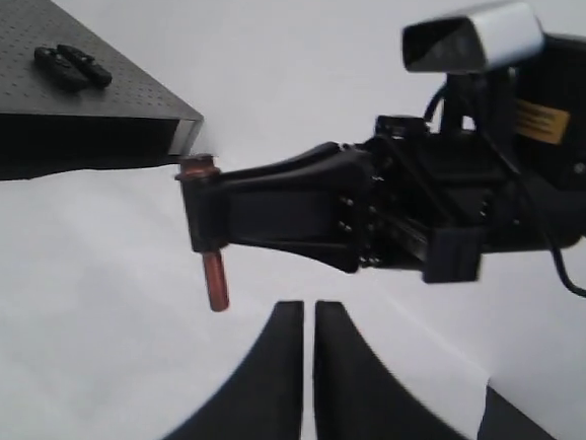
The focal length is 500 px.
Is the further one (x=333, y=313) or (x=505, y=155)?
(x=505, y=155)

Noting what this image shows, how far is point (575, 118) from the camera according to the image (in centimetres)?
20.1

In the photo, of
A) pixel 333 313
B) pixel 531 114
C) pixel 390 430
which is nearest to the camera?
pixel 390 430

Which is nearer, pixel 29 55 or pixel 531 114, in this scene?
pixel 531 114

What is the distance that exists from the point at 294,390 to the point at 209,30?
85.0 cm

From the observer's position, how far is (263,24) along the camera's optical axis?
79.5 centimetres

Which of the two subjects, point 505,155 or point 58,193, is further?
point 58,193

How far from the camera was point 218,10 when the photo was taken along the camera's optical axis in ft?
2.729

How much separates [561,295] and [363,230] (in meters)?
0.570

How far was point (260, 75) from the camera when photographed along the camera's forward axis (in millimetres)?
813

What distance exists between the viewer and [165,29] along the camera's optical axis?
89.1 cm

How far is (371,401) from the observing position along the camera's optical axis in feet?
0.250

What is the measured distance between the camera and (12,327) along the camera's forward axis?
1.437 ft

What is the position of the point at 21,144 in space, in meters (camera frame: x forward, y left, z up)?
(0.661, 0.351, 0.098)

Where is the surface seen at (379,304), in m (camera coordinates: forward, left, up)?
(0.774, -0.134, -0.131)

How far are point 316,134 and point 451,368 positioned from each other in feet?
1.309

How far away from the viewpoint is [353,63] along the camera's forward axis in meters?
0.731

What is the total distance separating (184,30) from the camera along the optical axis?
0.872 metres

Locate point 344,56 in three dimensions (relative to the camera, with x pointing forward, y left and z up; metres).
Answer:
(0.736, -0.076, 0.243)

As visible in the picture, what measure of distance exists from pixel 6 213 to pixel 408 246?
20.05 inches

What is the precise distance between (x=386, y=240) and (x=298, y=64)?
24.30 inches

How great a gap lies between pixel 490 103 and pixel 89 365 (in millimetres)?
390

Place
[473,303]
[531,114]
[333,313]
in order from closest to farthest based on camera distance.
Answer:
[333,313] < [531,114] < [473,303]
